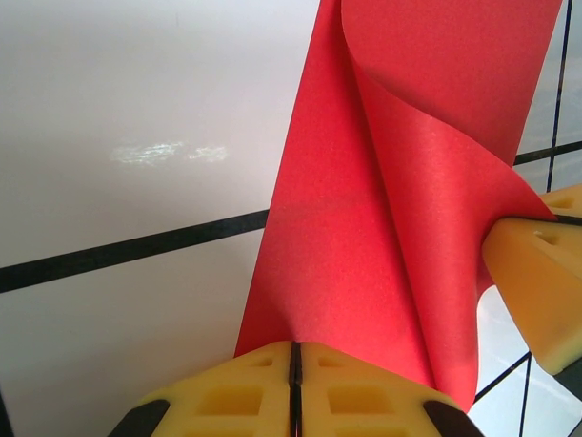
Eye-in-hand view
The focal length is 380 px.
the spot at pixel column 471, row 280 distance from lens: 109 mm
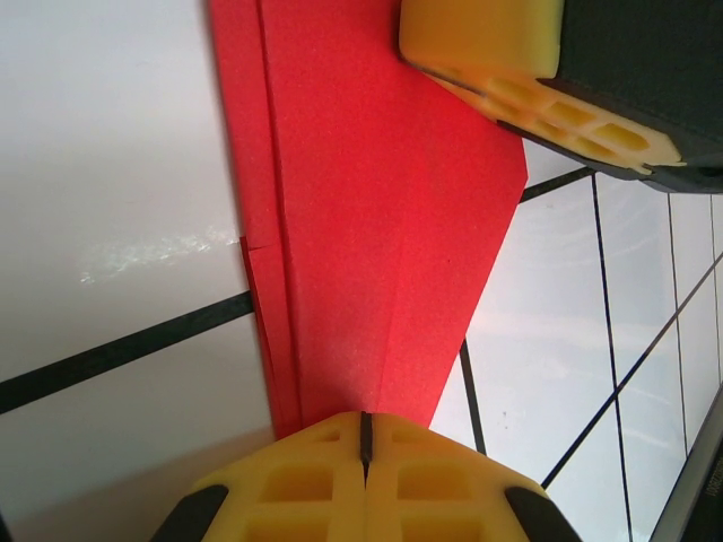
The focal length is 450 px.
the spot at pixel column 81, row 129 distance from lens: 63 mm
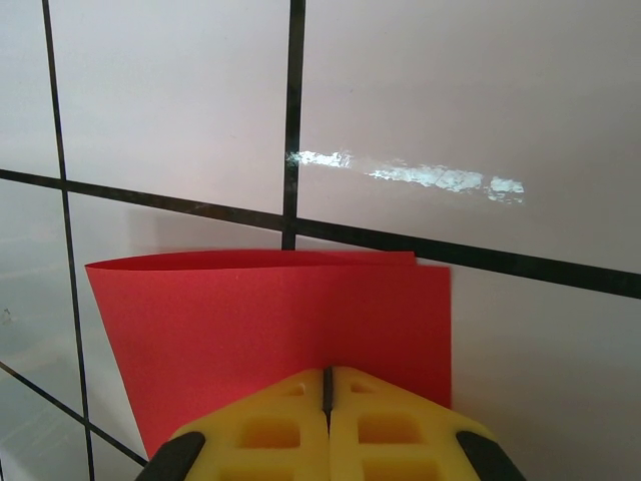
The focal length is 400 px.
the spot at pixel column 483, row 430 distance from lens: 64 mm
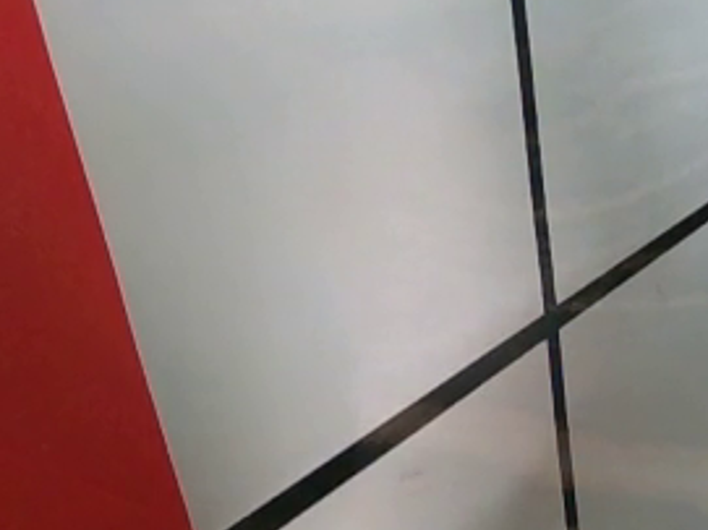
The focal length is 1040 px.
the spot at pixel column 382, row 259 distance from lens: 126 mm
